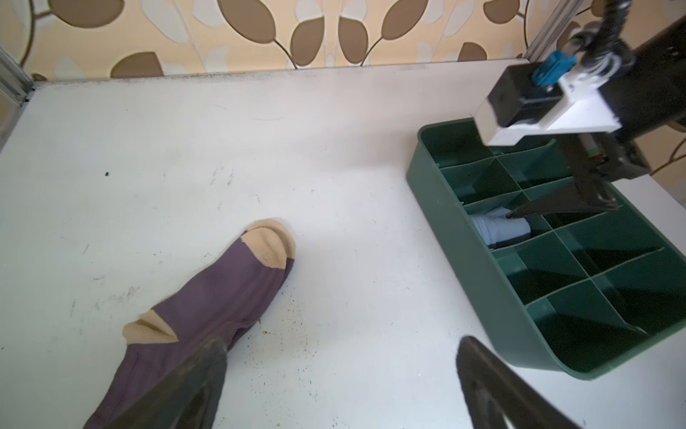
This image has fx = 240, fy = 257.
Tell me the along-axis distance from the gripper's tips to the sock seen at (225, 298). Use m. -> 0.146
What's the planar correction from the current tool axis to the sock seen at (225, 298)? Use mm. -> left by 133, down by 117
